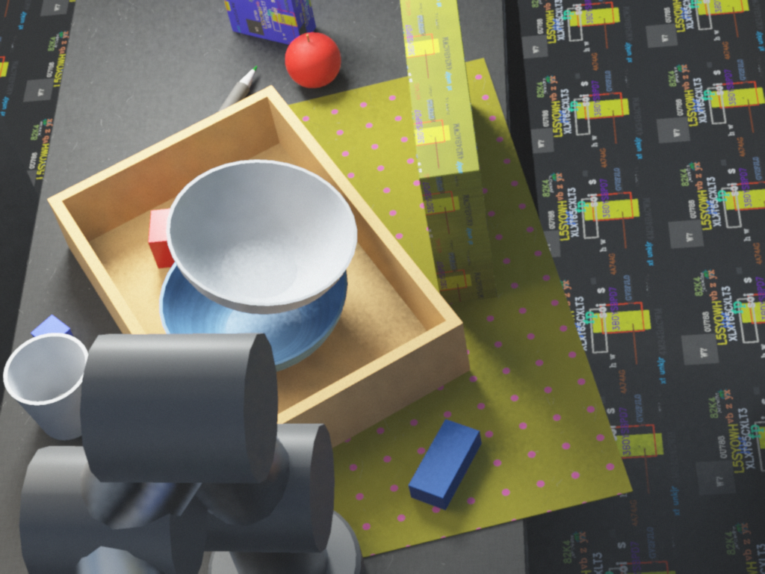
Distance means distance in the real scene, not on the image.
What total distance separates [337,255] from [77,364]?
26.9cm

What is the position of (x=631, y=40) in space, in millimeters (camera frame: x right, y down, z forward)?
(463, -458, 3171)

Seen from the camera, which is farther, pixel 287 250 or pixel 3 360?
pixel 3 360

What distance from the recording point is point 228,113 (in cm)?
176.3

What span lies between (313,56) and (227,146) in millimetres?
141

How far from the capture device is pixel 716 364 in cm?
270.6

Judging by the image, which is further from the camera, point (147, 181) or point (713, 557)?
point (713, 557)

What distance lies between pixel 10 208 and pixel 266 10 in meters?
0.527

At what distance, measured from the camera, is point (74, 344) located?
1606 mm

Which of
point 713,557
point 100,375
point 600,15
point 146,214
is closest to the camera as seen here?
point 100,375

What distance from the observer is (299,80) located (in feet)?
6.075

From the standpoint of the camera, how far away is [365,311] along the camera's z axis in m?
1.672

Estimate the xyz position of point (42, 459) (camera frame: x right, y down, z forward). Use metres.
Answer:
(-0.248, 0.126, 1.245)

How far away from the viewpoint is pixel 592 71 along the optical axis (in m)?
3.136

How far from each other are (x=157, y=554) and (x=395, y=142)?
714mm

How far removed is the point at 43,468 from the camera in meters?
1.235

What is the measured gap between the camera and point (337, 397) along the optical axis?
5.031 ft
